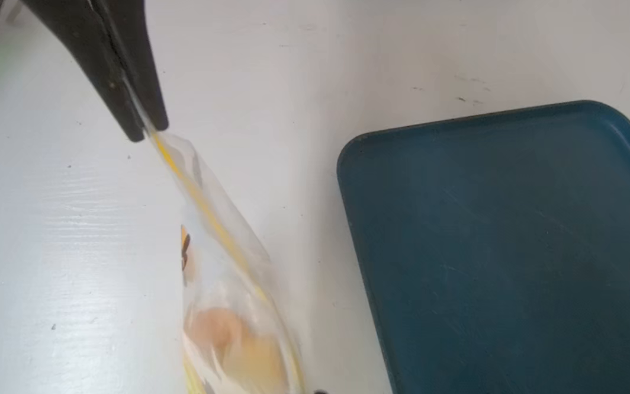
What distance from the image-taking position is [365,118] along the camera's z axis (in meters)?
0.346

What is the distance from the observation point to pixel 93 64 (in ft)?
0.326

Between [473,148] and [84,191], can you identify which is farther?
[473,148]

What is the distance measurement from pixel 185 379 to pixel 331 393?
0.299 feet

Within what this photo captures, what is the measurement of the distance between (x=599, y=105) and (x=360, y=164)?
0.224 metres

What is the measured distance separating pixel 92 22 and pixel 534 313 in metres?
0.297

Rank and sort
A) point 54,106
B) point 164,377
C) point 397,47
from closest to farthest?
point 164,377 < point 54,106 < point 397,47

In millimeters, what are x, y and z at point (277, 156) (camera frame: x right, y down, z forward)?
(-31, -31, 320)

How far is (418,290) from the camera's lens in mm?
279

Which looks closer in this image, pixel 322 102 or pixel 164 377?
pixel 164 377

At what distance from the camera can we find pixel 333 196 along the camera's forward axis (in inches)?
12.16

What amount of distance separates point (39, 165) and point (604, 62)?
521mm

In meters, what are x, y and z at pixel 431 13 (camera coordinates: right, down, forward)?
(0.119, -0.176, 0.414)

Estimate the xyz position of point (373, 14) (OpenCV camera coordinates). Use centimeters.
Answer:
(5.8, -17.3, 40.6)

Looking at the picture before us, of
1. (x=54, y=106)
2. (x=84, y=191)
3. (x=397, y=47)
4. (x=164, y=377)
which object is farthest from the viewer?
(x=397, y=47)

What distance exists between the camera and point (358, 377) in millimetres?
254

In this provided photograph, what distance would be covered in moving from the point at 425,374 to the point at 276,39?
294mm

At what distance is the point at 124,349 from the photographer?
0.814 ft

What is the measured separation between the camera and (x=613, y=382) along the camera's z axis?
265mm

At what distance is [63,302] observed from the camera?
256mm

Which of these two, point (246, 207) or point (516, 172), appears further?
point (516, 172)

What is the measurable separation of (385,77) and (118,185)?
0.245 meters

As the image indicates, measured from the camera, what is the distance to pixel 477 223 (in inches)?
12.02
